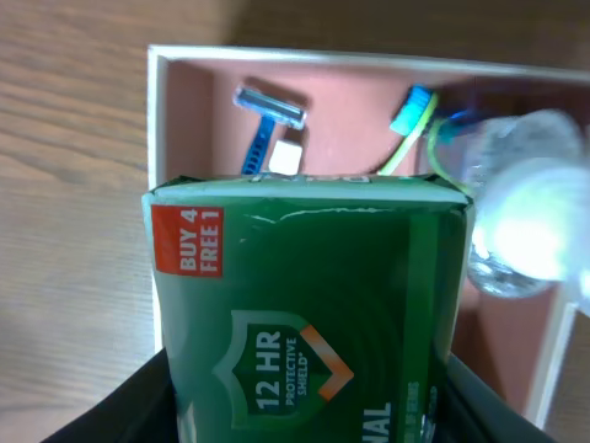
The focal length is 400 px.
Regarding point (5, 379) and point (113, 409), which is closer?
point (113, 409)

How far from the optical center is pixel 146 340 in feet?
0.990

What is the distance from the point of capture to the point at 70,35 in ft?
0.815

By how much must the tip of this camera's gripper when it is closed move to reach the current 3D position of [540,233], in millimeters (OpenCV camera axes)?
(78, -31, 34)

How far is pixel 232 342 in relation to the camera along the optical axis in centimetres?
6.5

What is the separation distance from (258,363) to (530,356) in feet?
0.608

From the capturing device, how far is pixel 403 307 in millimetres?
63

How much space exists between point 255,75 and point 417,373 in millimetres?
216

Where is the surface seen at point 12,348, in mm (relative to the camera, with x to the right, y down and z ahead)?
(-217, 98, 312)

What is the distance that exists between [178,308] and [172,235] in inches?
0.49

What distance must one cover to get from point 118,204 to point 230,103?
0.342ft

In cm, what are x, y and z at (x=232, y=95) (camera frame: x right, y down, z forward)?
(-3.8, -7.9, 24.9)

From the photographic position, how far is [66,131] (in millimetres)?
264

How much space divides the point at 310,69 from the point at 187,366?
0.183 meters

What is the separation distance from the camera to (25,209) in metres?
0.281

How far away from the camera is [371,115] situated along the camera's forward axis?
24.6 centimetres

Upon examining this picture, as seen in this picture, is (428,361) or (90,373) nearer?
(428,361)

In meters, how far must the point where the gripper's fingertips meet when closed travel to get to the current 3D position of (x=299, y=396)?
0.029

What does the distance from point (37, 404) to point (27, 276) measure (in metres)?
0.111

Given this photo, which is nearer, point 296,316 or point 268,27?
point 296,316

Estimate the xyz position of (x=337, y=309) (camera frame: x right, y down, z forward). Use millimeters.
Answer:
(7, 14, 63)

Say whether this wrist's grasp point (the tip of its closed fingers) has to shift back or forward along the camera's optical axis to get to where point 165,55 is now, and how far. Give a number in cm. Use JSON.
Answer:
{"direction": "forward", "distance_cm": 6.9}

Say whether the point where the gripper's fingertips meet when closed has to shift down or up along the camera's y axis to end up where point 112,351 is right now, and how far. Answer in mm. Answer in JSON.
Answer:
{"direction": "down", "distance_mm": 64}

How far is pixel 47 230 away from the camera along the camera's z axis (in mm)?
284

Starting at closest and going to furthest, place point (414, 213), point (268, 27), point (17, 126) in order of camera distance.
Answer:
point (414, 213)
point (268, 27)
point (17, 126)

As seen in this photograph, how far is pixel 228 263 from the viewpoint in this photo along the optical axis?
6.3 centimetres

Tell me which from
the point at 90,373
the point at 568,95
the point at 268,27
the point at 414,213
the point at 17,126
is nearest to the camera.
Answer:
the point at 414,213
